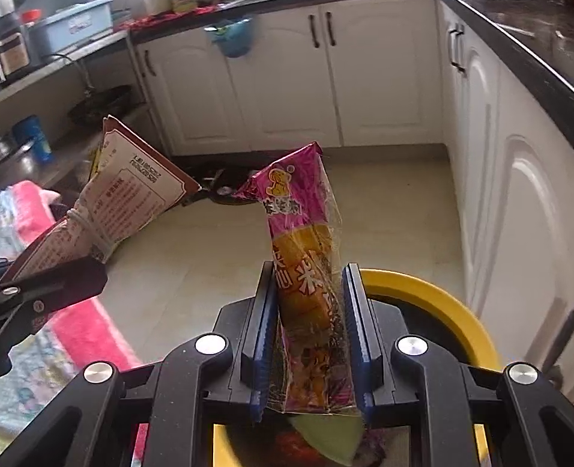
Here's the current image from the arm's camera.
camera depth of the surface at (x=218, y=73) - 1.38 metres
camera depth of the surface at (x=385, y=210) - 1.25 metres
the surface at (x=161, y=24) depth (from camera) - 1.28 metres
